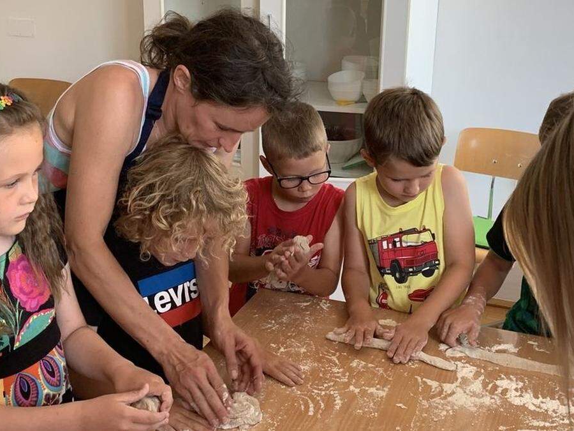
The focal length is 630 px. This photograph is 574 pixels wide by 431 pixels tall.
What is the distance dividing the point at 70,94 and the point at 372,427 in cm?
89

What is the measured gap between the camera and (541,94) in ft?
10.1

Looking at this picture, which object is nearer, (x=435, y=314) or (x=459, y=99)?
(x=435, y=314)

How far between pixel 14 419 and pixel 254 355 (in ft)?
1.46

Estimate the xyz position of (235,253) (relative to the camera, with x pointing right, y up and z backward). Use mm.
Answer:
(-145, -105, -1766)

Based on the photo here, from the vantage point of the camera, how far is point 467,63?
315 cm

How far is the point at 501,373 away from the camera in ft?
4.14

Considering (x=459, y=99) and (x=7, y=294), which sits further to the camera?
(x=459, y=99)

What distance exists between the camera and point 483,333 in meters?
1.43

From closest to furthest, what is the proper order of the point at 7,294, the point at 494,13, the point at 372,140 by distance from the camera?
the point at 7,294 → the point at 372,140 → the point at 494,13

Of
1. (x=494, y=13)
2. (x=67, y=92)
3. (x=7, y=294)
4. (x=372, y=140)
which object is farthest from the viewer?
(x=494, y=13)

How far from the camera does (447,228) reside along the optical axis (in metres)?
1.62

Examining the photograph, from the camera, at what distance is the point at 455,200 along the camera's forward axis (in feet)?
5.37

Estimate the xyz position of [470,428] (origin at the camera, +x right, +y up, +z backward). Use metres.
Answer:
(0.32, -0.37, -1.10)

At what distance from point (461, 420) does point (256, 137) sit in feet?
6.51

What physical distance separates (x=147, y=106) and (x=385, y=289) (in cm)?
77

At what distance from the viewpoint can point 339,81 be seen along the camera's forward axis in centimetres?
289

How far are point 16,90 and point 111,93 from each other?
19 centimetres

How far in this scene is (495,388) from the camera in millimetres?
1214

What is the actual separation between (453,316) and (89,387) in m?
0.81

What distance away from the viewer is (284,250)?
4.82 feet

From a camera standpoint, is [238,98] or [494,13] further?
[494,13]

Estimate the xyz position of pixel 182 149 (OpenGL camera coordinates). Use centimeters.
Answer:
(-22, 14, -131)
